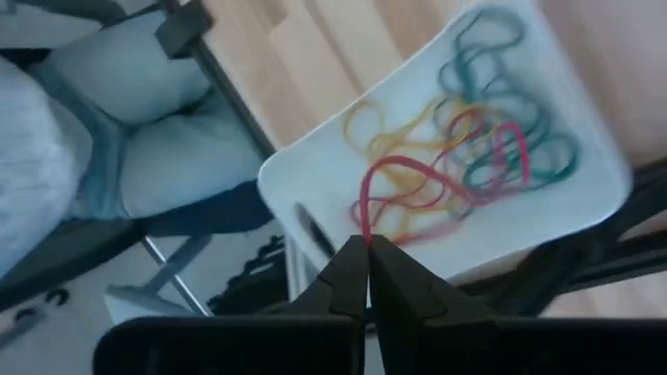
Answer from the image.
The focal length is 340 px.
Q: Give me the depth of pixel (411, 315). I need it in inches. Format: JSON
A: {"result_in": 2.5}
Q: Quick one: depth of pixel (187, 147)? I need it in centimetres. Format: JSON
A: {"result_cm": 62.8}
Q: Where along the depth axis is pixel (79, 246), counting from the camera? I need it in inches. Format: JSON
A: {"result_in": 30.0}
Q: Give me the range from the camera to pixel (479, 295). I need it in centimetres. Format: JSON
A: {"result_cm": 29.9}
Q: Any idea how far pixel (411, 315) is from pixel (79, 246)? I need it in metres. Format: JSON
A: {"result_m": 0.923}
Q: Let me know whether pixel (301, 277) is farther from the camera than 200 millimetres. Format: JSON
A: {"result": true}
